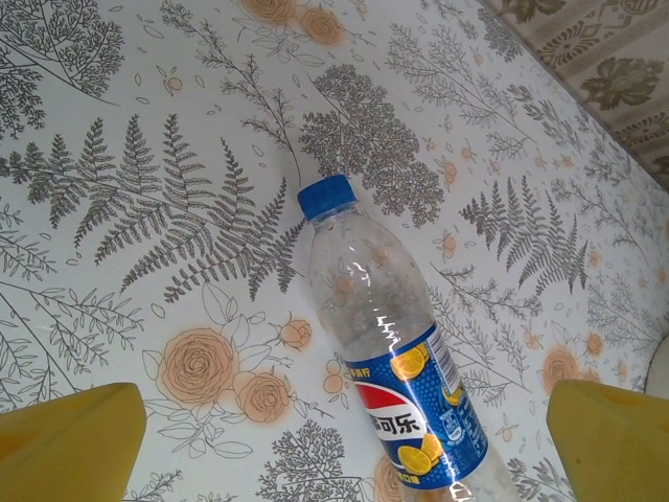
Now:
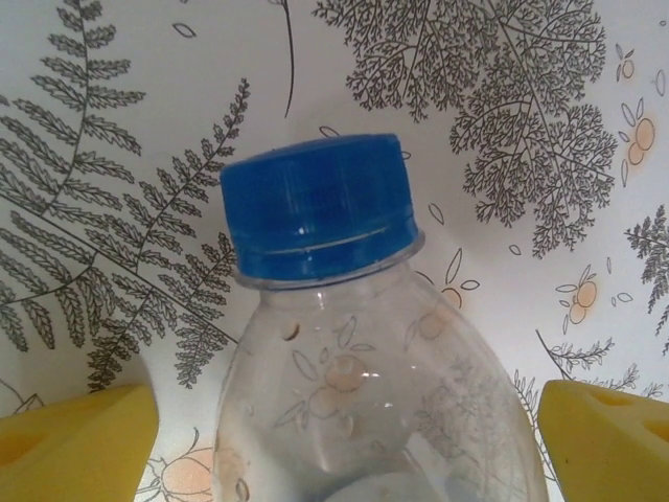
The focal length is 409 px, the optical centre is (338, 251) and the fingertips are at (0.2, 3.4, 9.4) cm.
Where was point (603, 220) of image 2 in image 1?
[444, 208]
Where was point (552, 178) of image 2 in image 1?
[412, 193]
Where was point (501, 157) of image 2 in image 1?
[386, 188]
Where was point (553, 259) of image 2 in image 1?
[426, 228]
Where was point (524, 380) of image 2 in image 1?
[431, 287]
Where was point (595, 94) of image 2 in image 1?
[419, 157]
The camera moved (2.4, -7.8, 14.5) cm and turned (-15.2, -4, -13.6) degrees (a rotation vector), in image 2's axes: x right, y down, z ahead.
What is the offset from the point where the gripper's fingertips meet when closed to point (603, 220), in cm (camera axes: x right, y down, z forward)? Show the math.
Match in image 1: (444, 208)
Lens distortion: small
Without the rotation = (444, 208) rotated by (15.2, 4, 13.6) degrees = (503, 124)
Parallax in x = 503 - 603 = -100 px
Pixels from centre = 503 - 338 = 165 px
Depth = (focal length × move right - pixels from centre × move ahead) / parallax = (409 × 2.4 - 165 × 14.5) / (-100) = (981.6 - 2392.5) / (-100) = -1410.9 / (-100) = 14.1 cm
Right of the camera ≈ 9.3 cm
Down from the camera ≈ -1.1 cm
From the fingertips = (right, down, depth) - fingertips = (9.3, -1.1, 14.1) - (0.2, 3.4, 9.4) = (9.1, -4.5, 4.7) cm
Is that point where the fingertips would close? no
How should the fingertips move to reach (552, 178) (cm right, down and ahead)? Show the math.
Match in image 1: (412, 193)
Lens distortion: small
Without the rotation = (412, 193) rotated by (15.2, 4, 13.6) degrees = (475, 99)
Parallax in y = 99 - 178 = -79 px
Pixels from centre = 99 - 251 = -152 px
Depth = (focal length × move down - pixels from centre × move ahead) / parallax = (409 × (-7.8) - (-152) × 14.5) / (-79) = (-3190.2 - (-2204)) / (-79) = -986.2 / (-79) = 12.5 cm
Right of the camera = (x - centre x) × depth / focal length = (552 - 338) × 12.5 / 409 = 6.5 cm
Down from the camera = (y - centre y) × depth / focal length = (178 - 251) × 12.5 / 409 = -2.2 cm
From the fingertips = (right, down, depth) - fingertips = (6.5, -2.2, 12.5) - (0.2, 3.4, 9.4) = (6.3, -5.6, 3.1) cm
Is that point where the fingertips would close? no
